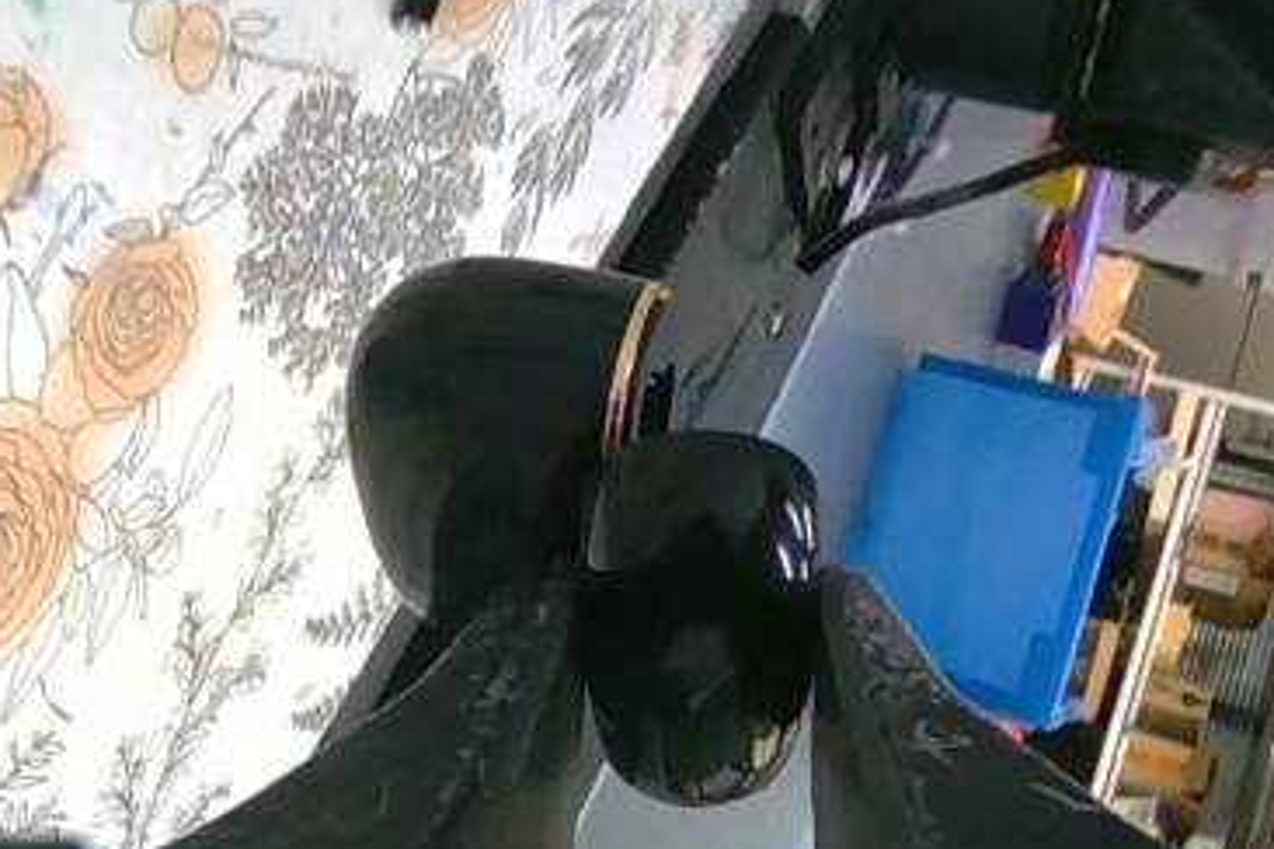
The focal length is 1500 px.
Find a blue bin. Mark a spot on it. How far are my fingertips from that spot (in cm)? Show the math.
Where the fingertips would meet: pixel (691, 601), depth ≈ 14.9 cm
Blue bin: pixel (997, 464), depth ≈ 68.2 cm
Forward = object depth - fingertip depth = 68.2 - 14.9 = 53.3 cm
Right of the fingertips ≈ 13.1 cm
Down from the fingertips ≈ 0.5 cm
Straight-line distance = sqrt(forward^2 + right^2 + down^2) = sqrt(53.3^2 + 13.1^2 + 0.5^2) = 54.9 cm
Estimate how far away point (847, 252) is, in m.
0.57
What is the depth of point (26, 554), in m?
0.22
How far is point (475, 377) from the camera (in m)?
0.14
